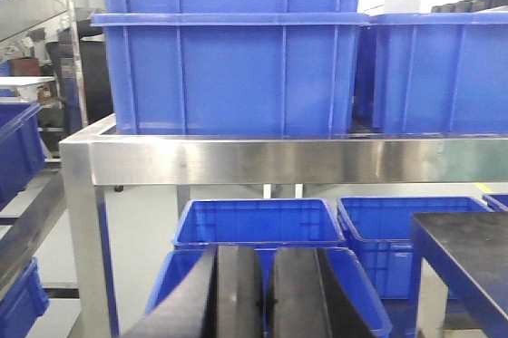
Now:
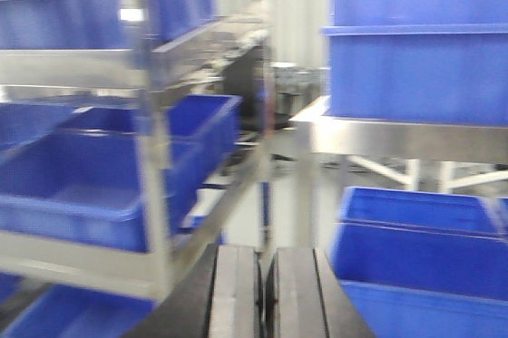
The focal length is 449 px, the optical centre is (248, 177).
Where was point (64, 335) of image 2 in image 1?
out of view
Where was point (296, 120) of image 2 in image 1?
[65, 143]
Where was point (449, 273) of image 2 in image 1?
hidden
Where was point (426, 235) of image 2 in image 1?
[269, 252]
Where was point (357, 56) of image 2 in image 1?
[147, 53]
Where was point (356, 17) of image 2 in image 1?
[138, 0]
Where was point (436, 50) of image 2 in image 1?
[244, 45]
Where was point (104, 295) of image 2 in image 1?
out of view
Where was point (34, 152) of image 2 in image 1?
out of view
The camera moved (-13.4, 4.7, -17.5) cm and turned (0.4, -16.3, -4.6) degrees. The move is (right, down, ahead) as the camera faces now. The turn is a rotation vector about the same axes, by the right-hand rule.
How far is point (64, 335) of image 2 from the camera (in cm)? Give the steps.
Match in image 1: out of view, so can't triangulate
Depth by eye ≈ 131.5 cm
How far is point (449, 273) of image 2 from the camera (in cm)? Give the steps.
Match in image 1: hidden, so can't triangulate
Depth by eye ≈ 114.7 cm
